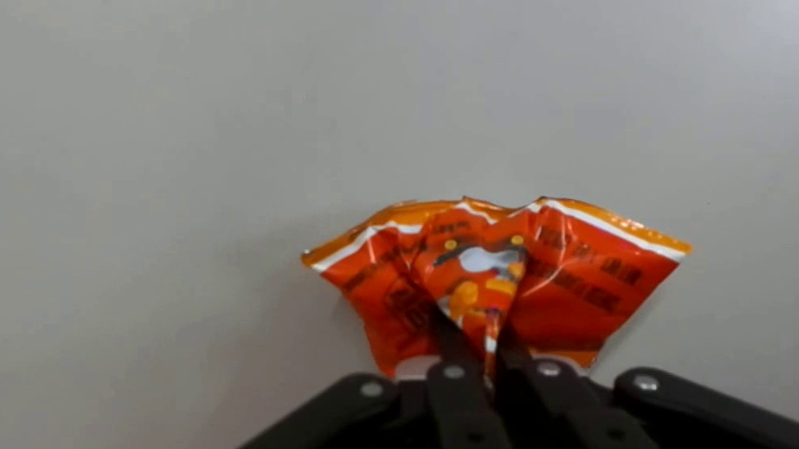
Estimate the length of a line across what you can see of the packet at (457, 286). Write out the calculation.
Actual size ~ 8.6 cm
Edges: (340, 292), (667, 276)
Size in pixels = sqrt((667 - 340)**2 + (292 - 276)**2) = 327 px
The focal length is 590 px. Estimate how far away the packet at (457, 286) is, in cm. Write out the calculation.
Distance from the camera = focal length * actual size / size in pixels = 590 * 8.6 / 327 = 15.5 cm
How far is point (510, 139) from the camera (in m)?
0.191
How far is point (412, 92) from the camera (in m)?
0.185
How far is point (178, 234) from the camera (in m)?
0.195
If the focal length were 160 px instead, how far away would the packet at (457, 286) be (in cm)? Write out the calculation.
Distance from the camera = focal length * actual size / size in pixels = 160 * 8.6 / 327 = 4.2 cm
